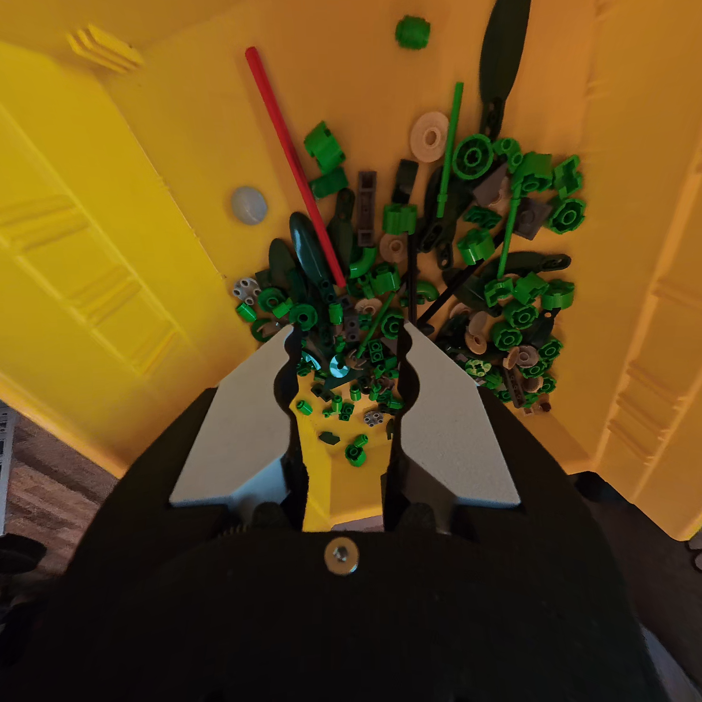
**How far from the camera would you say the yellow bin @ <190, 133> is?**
about 0.121 m

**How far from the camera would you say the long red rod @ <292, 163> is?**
about 0.124 m

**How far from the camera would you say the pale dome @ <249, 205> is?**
about 0.134 m

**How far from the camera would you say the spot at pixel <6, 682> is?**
about 1.757 m

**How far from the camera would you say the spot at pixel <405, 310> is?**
about 0.175 m

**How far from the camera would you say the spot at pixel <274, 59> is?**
about 0.110 m

